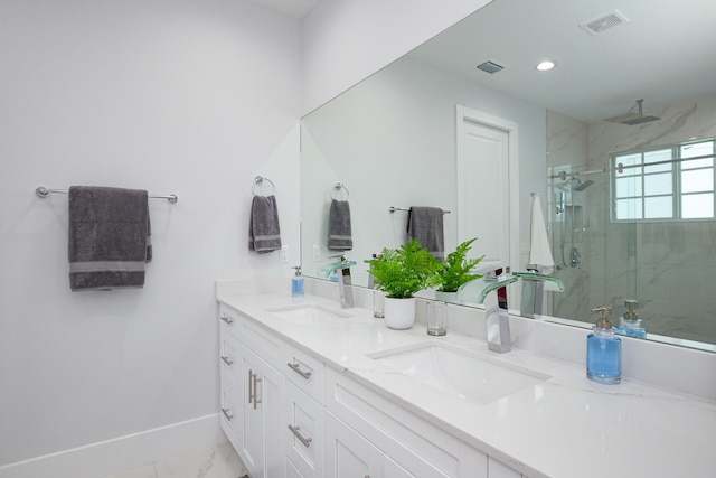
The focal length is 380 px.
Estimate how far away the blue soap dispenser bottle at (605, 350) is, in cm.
90.0
